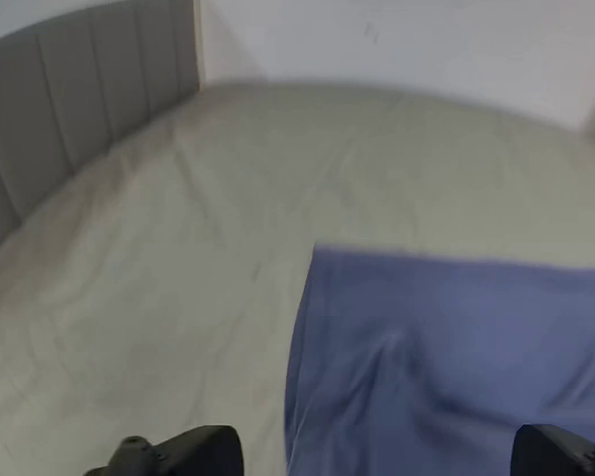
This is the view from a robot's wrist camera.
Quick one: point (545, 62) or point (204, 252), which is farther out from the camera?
point (545, 62)
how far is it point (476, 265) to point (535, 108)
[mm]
935 mm
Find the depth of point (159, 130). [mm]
767 mm
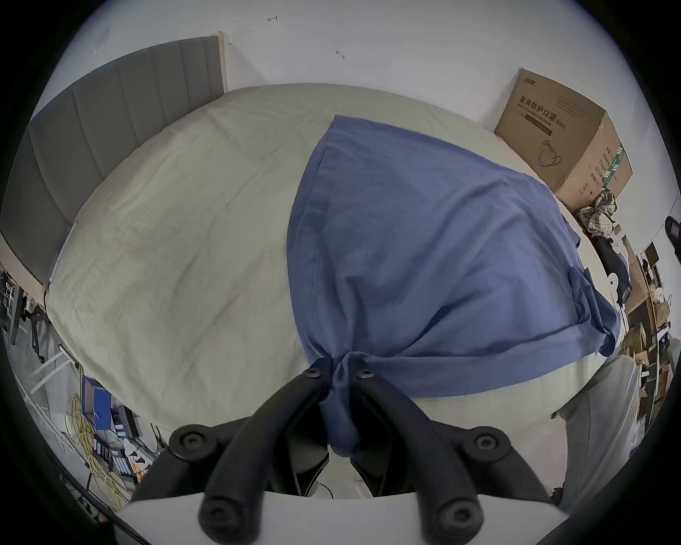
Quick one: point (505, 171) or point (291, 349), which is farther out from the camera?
point (505, 171)
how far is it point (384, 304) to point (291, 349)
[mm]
73 mm
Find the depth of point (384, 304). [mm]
145 mm
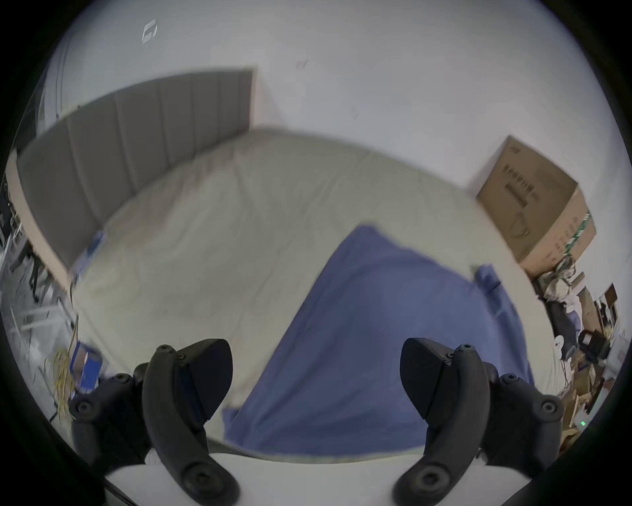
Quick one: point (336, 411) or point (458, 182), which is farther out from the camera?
point (458, 182)
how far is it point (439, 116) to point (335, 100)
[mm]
570 mm
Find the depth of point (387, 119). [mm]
790 mm
